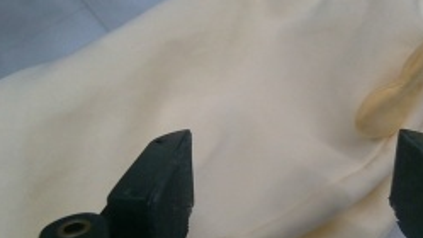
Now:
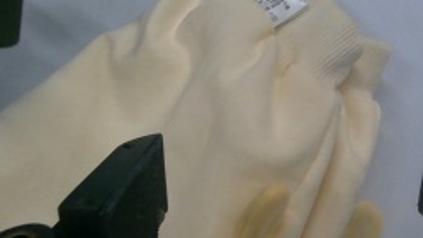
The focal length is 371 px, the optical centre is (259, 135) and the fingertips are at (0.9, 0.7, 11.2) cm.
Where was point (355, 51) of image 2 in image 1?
out of view
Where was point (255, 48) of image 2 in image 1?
out of view
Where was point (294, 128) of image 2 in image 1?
out of view
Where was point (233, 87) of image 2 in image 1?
out of view
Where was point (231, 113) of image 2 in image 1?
out of view
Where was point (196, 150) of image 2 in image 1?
[351, 26]
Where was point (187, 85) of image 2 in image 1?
out of view
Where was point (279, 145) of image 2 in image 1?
out of view
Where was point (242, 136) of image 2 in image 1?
[399, 10]
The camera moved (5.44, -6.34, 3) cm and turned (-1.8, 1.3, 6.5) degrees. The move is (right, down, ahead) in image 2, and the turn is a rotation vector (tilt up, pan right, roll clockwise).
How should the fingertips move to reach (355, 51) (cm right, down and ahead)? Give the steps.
In image 1: out of view, so can't triangulate
Depth by eye ≈ 14.3 cm
Right of the camera = (x − centre x) × depth ÷ focal length = (355 − 259) × 14.3 ÷ 371 = 3.7 cm
Down from the camera = (y − centre y) × depth ÷ focal length = (51 − 135) × 14.3 ÷ 371 = -3.2 cm
From the fingertips = (right, down, depth) − fingertips = (3.7, -3.2, 14.3) − (0.9, 0.7, 11.2) = (2.8, -3.9, 3.1) cm
Would the fingertips close on that exact spot? no
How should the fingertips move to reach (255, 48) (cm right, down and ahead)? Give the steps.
In image 1: out of view, so can't triangulate
Depth by eye ≈ 13.9 cm
Right of the camera = (x − centre x) × depth ÷ focal length = (255 − 259) × 13.9 ÷ 371 = -0.1 cm
Down from the camera = (y − centre y) × depth ÷ focal length = (48 − 135) × 13.9 ÷ 371 = -3.3 cm
From the fingertips = (right, down, depth) − fingertips = (-0.1, -3.3, 13.9) − (0.9, 0.7, 11.2) = (-1.0, -4.0, 2.7) cm
Would the fingertips close on that exact spot? no
